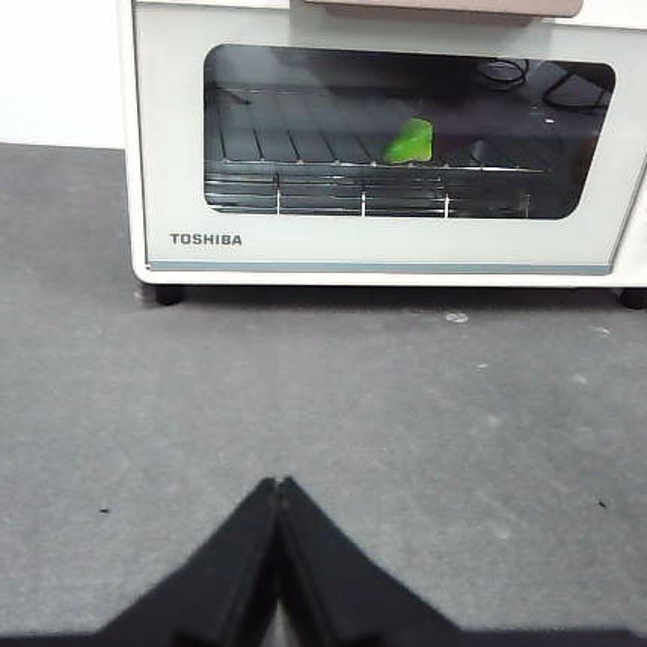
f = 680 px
How far must the end effector travel sideways and vertically to aim directly at the cream-white oven?
Answer: right by 7.8 centimeters, then up by 3.4 centimeters
